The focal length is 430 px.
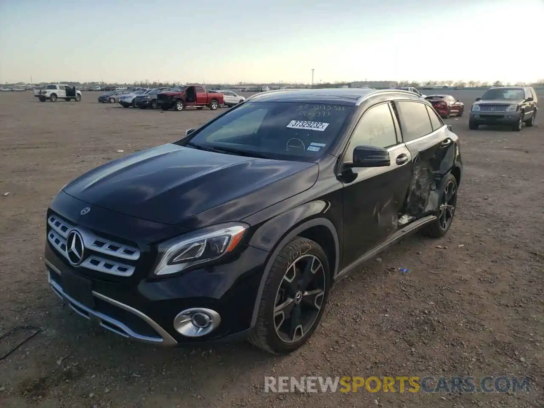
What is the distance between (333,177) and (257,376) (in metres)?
1.48

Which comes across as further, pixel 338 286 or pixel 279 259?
pixel 338 286

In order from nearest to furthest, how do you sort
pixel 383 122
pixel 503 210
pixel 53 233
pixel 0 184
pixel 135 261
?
pixel 135 261, pixel 53 233, pixel 383 122, pixel 503 210, pixel 0 184

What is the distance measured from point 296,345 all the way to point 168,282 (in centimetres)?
110

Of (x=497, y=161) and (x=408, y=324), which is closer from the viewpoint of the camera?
(x=408, y=324)

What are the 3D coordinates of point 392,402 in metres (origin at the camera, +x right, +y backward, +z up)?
(0.73, -2.59, -1.20)

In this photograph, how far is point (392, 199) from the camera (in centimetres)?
387

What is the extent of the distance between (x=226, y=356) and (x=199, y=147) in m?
1.87

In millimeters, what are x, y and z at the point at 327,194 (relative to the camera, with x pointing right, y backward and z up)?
(394, -3061, 68)

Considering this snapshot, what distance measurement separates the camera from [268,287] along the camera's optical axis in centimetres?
259

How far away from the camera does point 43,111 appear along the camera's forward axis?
90.5 ft

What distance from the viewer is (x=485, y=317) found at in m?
3.52

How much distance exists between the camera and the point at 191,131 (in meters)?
4.53

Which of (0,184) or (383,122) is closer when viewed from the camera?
(383,122)

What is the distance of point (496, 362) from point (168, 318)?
2244mm

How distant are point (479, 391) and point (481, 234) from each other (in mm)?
3107

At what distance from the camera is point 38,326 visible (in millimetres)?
3215

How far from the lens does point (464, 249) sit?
4918mm

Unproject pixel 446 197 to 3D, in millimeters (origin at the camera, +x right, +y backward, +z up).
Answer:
(2083, -5102, 74)

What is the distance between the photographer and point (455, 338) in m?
3.22

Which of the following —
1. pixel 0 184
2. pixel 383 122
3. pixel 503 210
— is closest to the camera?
pixel 383 122

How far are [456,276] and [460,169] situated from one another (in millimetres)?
1740

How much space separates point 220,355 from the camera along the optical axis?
2.96 m
